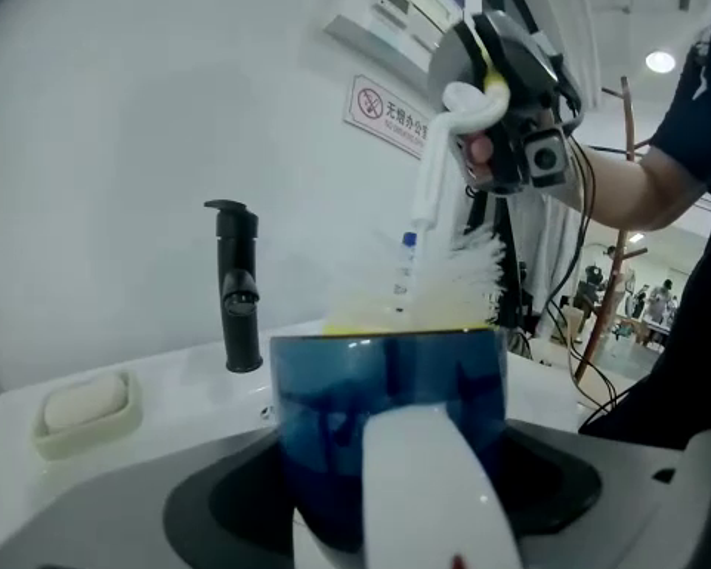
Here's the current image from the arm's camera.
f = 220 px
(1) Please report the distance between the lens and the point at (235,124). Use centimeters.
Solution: 27 centimeters
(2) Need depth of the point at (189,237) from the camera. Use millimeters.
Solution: 269 millimeters
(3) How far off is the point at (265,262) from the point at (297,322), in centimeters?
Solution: 12 centimeters
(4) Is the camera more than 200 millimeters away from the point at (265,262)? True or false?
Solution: True
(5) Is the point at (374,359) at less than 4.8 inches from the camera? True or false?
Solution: True
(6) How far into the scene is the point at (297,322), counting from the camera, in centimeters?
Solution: 40 centimeters
